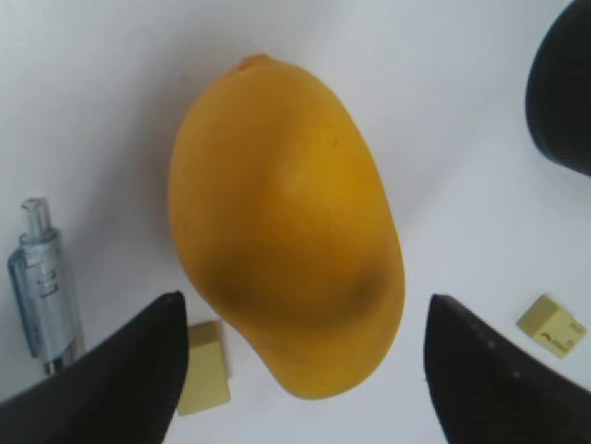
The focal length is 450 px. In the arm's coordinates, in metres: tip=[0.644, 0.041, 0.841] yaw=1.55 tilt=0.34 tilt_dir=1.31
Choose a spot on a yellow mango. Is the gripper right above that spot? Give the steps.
Yellow mango: at (286, 238)
Going straight down, the gripper lands at: (299, 318)
Offset right in the picture: about -0.004 m
Offset up in the picture: about 0.025 m
Picture right, in the arm's axes = (cos(yaw), sin(yaw)) = (cos(1.55), sin(1.55)) = (0.021, 1.000)
Picture up, in the arm's axes = (-sin(yaw), cos(yaw)) = (-1.000, 0.021)
Move = offset right * picture right + offset up * picture up = -0.004 * (0.021, 1.000) + 0.025 * (-1.000, 0.021) = (-0.025, -0.003) m
Target = tip + move = (0.644, 0.041) + (-0.025, -0.003) = (0.619, 0.038) m
Length of the move = sqrt((-0.025)^2 + (-0.003)^2) = 0.025 m
Lined up (within 0.02 m)? 0.025 >= 0.02, so no
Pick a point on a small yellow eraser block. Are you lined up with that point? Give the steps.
Small yellow eraser block: at (547, 323)
Going straight down, the gripper lands at: (299, 318)
Offset right in the picture: about 0.142 m
Offset up in the picture: about -0.069 m
Picture right, in the arm's axes = (cos(yaw), sin(yaw)) = (cos(1.55), sin(1.55)) = (0.021, 1.000)
Picture up, in the arm's axes = (-sin(yaw), cos(yaw)) = (-1.000, 0.021)
Move = offset right * picture right + offset up * picture up = 0.142 * (0.021, 1.000) + (-0.069) * (-1.000, 0.021) = (0.072, 0.141) m
Target = tip + move = (0.644, 0.041) + (0.072, 0.141) = (0.716, 0.182) m
Length of the move = sqrt(0.072^2 + 0.141^2) = 0.158 m
Lined up (within 0.02 m)? 0.158 >= 0.02, so no
